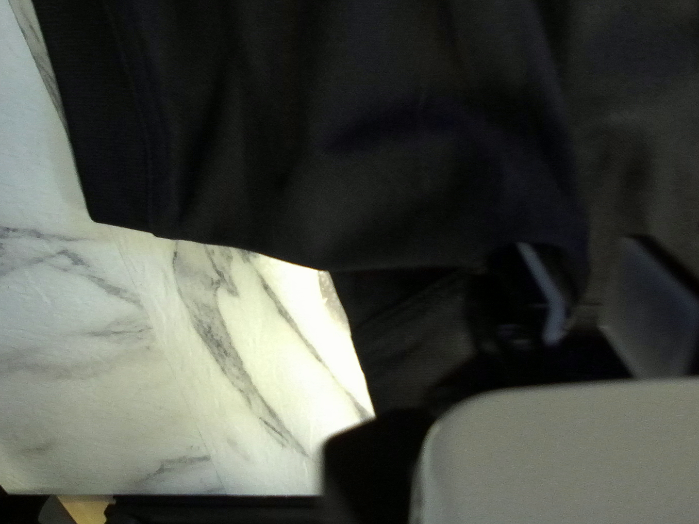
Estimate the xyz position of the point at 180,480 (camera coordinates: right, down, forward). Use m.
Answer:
(-0.108, 0.140, 0.332)

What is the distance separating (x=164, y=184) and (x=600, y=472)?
0.181 m

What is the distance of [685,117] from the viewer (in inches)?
6.51

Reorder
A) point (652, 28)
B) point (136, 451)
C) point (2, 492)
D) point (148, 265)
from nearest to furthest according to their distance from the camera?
point (652, 28), point (148, 265), point (136, 451), point (2, 492)

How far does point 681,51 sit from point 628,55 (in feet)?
0.049

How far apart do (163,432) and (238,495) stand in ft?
0.225

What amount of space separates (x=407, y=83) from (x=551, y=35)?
4.5 centimetres

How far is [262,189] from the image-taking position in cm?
19.3

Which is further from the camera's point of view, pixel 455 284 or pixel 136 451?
pixel 136 451

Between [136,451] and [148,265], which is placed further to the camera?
[136,451]

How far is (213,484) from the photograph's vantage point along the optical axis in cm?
33.1

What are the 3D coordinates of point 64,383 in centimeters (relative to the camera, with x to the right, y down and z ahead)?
(-15.9, 6.7, 29.1)

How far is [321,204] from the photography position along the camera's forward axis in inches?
7.02

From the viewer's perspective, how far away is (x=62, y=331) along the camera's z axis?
0.883ft

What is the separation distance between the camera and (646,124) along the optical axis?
16.7cm

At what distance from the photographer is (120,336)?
0.267 metres

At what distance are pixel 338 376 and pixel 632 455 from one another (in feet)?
0.688

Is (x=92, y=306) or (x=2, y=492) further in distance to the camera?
(x=2, y=492)

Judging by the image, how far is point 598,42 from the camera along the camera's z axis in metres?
0.159

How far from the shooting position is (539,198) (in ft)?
0.519

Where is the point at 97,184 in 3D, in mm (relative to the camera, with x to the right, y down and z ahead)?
(-101, -31, 213)

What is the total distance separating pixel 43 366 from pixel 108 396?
0.123ft

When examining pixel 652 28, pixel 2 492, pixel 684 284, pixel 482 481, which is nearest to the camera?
pixel 482 481
